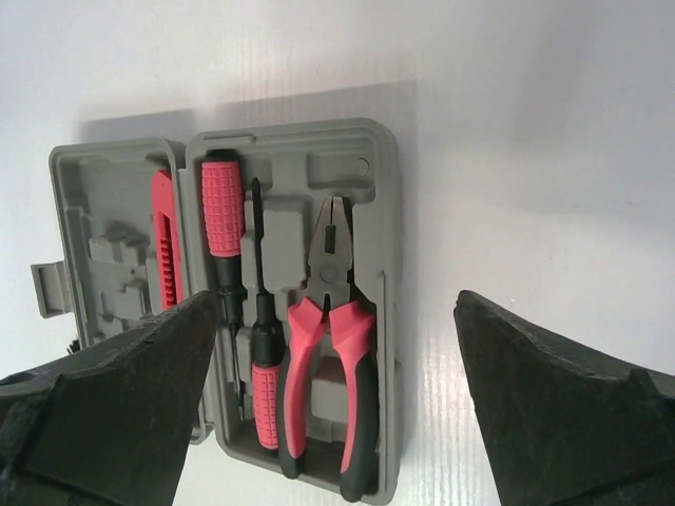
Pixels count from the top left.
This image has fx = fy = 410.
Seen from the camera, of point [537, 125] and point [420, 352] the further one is point [420, 352].
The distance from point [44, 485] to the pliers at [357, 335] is fifteen centimetres.
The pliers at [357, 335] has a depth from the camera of twenty centimetres.
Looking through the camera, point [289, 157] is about twenty-two centimetres away.
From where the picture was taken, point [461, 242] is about twenty centimetres away.
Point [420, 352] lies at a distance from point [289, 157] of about twelve centimetres.
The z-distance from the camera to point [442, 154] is nineteen centimetres.
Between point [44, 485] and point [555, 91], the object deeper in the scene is point [555, 91].
